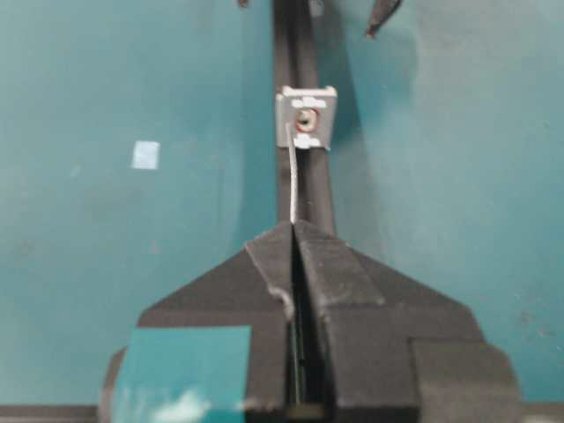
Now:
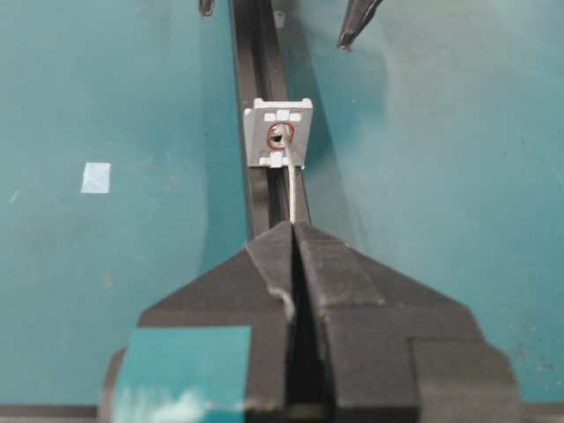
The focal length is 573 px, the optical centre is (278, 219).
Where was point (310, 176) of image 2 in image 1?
[338, 155]
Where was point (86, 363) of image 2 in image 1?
[136, 315]
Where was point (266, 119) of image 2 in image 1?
[294, 105]
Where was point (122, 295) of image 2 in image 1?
[167, 258]
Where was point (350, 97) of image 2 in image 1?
[380, 81]
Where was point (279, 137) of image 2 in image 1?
[306, 120]
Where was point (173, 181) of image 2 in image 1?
[213, 159]
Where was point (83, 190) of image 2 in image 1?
[134, 166]
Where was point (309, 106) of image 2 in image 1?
[334, 94]
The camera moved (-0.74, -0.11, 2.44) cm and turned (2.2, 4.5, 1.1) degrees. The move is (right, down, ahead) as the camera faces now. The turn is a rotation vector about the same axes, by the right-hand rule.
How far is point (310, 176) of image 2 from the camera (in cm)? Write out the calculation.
Same point in image 1: (338, 155)
Lens distortion: small
Corrected for the turn = (338, 155) rotated by (-2.2, -4.5, -1.1) degrees = (292, 177)
Disparity in x = 292 - 310 = -18 px
Pixels from centre = 292 - 278 = 14 px
Depth = (focal length * move right - pixels from centre * move ahead) / disparity = (573 * (-0.74) - 14 * 2.44) / (-18) = (-424.02 - 34.16) / (-18) = -458.18 / (-18) = 25.5 cm
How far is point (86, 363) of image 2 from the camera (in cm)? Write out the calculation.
Same point in image 1: (136, 315)
Lens distortion: small
Corrected for the turn = (136, 315) rotated by (-2.2, -4.5, -1.1) degrees = (88, 344)
Disparity in y = 344 - 363 = -19 px
Pixels from centre = 344 - 219 = 125 px
Depth = (focal length * move down - pixels from centre * move ahead) / disparity = (573 * (-0.11) - 125 * 2.44) / (-19) = (-63.03 - 305) / (-19) = -368.03 / (-19) = 19.4 cm
